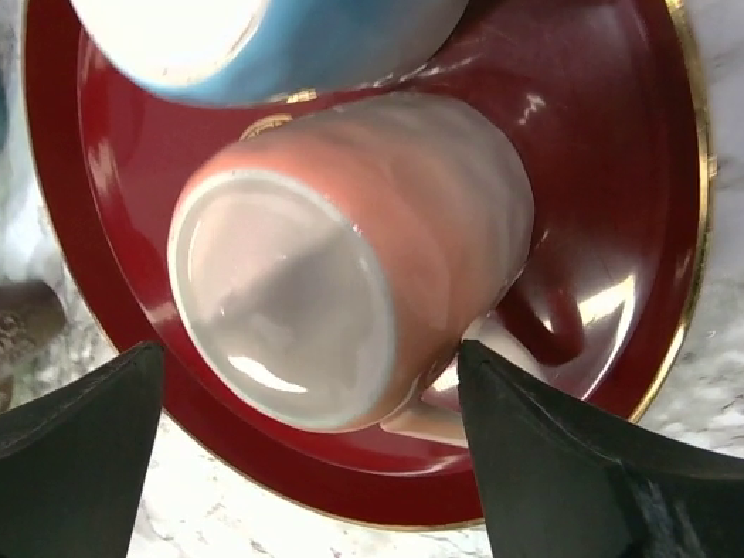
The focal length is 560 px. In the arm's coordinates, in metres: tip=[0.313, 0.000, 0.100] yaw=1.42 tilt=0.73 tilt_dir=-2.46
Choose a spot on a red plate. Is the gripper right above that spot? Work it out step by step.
Red plate: pixel (580, 75)
Spot straight below the gripper: (308, 354)
Error right in the image ≈ 0.042 m
Error up in the image ≈ 0.067 m
Image right, in the arm's axes = (cos(yaw), sin(yaw)) = (cos(1.42), sin(1.42)) = (0.150, 0.989)
Image up, in the arm's axes = (-sin(yaw), cos(yaw)) = (-0.989, 0.150)
Move = error right × image right + error up × image up = 0.042 × (0.150, 0.989) + 0.067 × (-0.989, 0.150) = (-0.060, 0.052) m
New position = tip + move = (0.313, 0.000) + (-0.060, 0.052) = (0.253, 0.052) m
Length of the move = √((-0.060)² + 0.052²) = 0.079 m
Lined up (within 0.02 m)? 0.079 ≥ 0.02, so no
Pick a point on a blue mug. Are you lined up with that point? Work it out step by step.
Blue mug: pixel (211, 21)
Spot straight below the gripper: (308, 354)
Error right in the image ≈ -0.016 m
Error up in the image ≈ 0.081 m
Image right, in the arm's axes = (cos(yaw), sin(yaw)) = (cos(1.42), sin(1.42)) = (0.150, 0.989)
Image up, in the arm's axes = (-sin(yaw), cos(yaw)) = (-0.989, 0.150)
Move = error right × image right + error up × image up = -0.016 × (0.150, 0.989) + 0.081 × (-0.989, 0.150) = (-0.083, -0.004) m
New position = tip + move = (0.313, 0.000) + (-0.083, -0.004) = (0.230, -0.004) m
Length of the move = √((-0.083)² + (-0.004)²) = 0.083 m
Lined up (within 0.02 m)? 0.083 ≥ 0.02, so no
